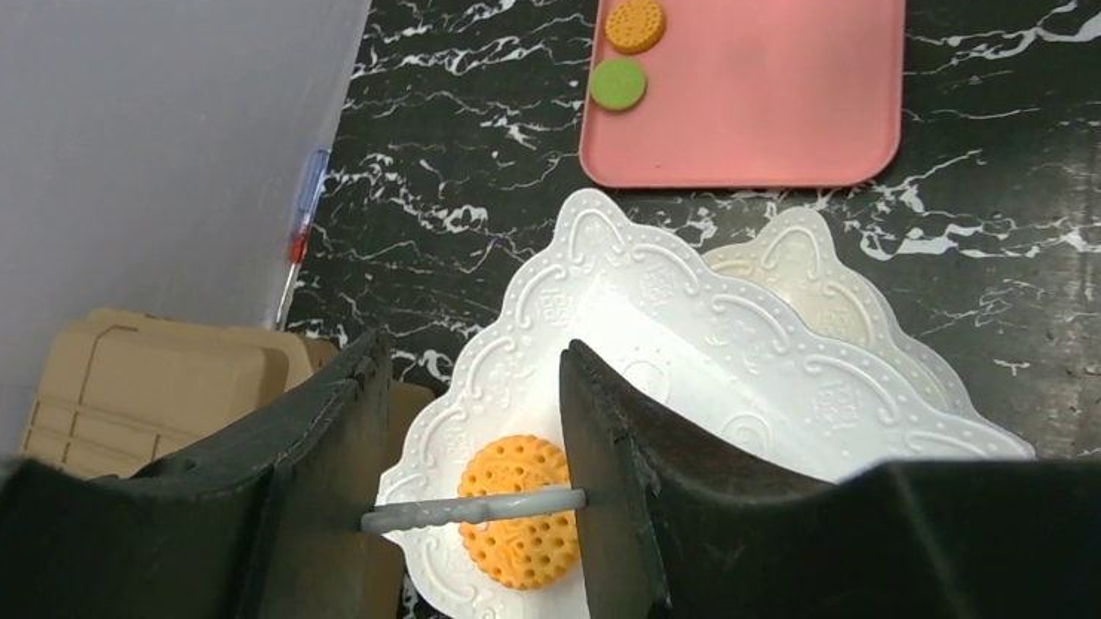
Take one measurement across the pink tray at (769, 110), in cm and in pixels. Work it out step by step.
Actual span ≈ 22.3 cm
Opposite edges: (594, 47), (902, 47)
Span in pixels = 902 − 594 = 308 px
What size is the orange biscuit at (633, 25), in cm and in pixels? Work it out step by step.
Actual span ≈ 4.7 cm
Opposite edges: (611, 44), (659, 6)
Span in pixels = √((659 − 611)² + (44 − 6)²) = 61 px
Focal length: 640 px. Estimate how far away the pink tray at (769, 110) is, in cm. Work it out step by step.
Depth = focal length × actual span ÷ span in pixels = 640 × 22.3 ÷ 308 = 46.3 cm
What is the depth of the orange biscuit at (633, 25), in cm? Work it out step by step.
Depth = focal length × actual span ÷ span in pixels = 640 × 4.7 ÷ 61 = 49.3 cm
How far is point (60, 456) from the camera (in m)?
0.407
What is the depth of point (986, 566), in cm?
3.0
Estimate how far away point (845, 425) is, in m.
0.167
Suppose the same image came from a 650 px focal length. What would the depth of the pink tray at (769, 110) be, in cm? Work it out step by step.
Depth = focal length × actual span ÷ span in pixels = 650 × 22.3 ÷ 308 = 47.1 cm
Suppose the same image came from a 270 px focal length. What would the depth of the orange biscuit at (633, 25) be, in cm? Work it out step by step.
Depth = focal length × actual span ÷ span in pixels = 270 × 4.7 ÷ 61 = 20.8 cm
